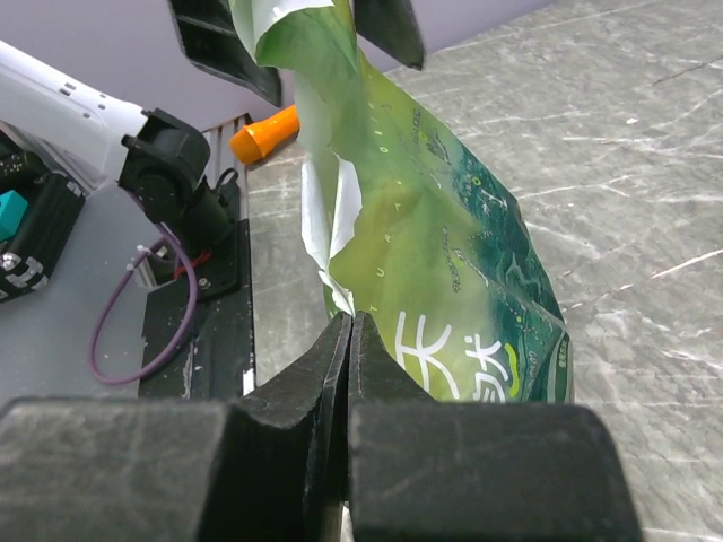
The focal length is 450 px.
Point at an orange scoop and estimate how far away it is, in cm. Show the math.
Pixel: (257, 140)
Edges: (260, 121), (274, 149)
Size in the image = sqrt((274 - 260)^2 + (149 - 121)^2) = 31 px
Actual size: about 4.2 cm
Distance from the camera = focal length * actual size / size in the image = 450 * 4.2 / 31 = 61.0 cm
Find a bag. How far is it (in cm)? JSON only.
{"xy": [415, 236], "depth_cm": 17.1}
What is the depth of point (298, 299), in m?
0.44
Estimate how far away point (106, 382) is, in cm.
43.6
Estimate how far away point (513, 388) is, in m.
0.18
